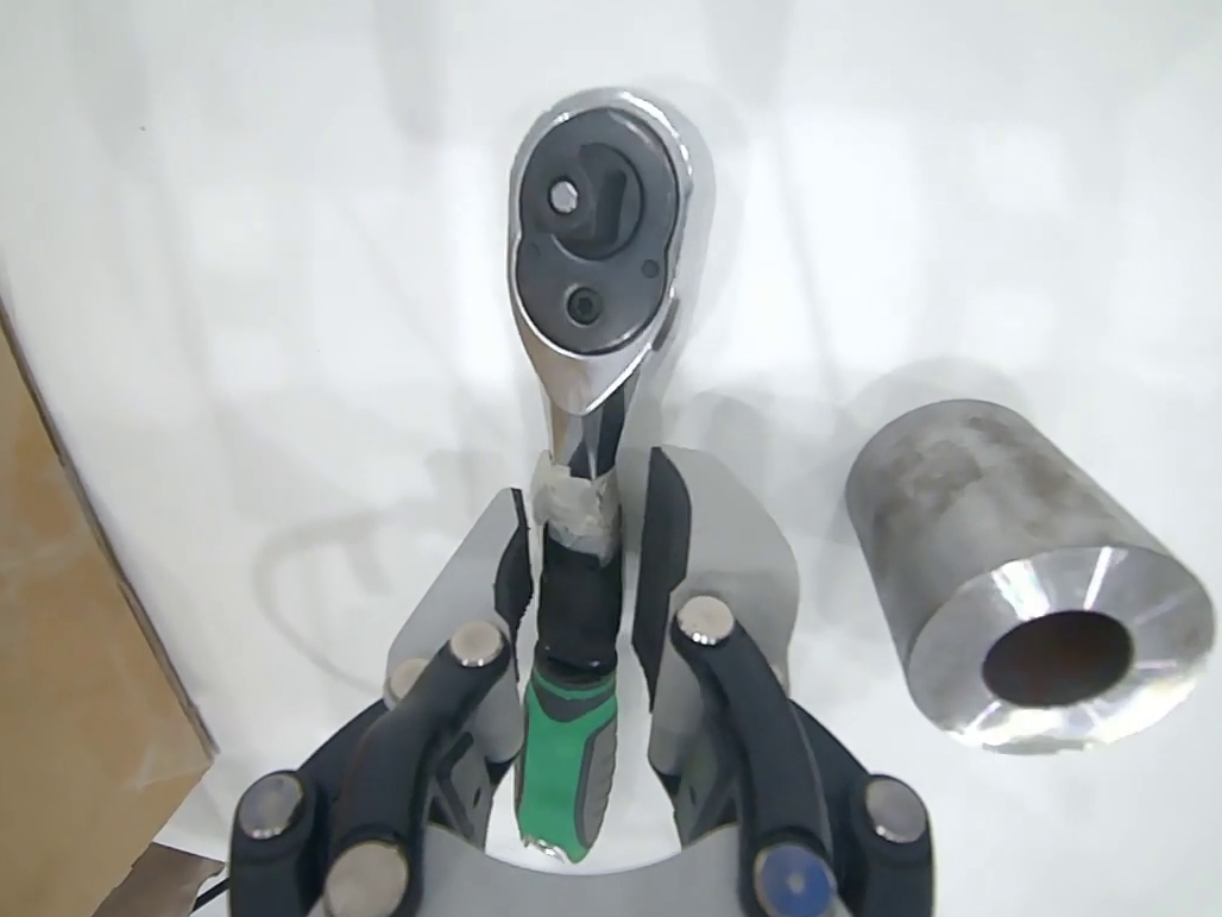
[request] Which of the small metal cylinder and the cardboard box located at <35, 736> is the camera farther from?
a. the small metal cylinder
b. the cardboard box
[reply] b
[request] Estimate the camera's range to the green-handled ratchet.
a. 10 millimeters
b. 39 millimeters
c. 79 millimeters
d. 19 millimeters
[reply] c
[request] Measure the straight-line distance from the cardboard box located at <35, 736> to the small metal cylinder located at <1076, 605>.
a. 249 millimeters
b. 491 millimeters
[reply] a
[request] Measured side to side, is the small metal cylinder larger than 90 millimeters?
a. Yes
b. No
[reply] b
